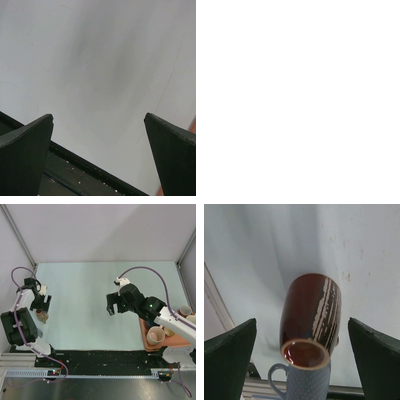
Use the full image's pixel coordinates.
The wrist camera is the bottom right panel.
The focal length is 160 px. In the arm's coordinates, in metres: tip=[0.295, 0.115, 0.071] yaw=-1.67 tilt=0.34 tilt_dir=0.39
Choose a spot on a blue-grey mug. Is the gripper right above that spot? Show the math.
Blue-grey mug: at (305, 381)
Going straight down, the gripper lands at: (302, 322)
Error right in the picture ≈ 0.001 m
Error up in the picture ≈ -0.109 m
Picture right, in the arm's axes = (cos(yaw), sin(yaw)) = (cos(-1.67), sin(-1.67)) = (-0.099, -0.995)
Picture up, in the arm's axes = (-sin(yaw), cos(yaw)) = (0.995, -0.099)
Move = error right * picture right + error up * picture up = 0.001 * (-0.099, -0.995) + (-0.109) * (0.995, -0.099) = (-0.109, 0.010) m
Goal = tip + move = (0.295, 0.115) + (-0.109, 0.010) = (0.186, 0.125) m
Distance to move = sqrt((-0.109)^2 + 0.010^2) = 0.109 m
Lined up (within 0.02 m)? 0.109 >= 0.02, so no
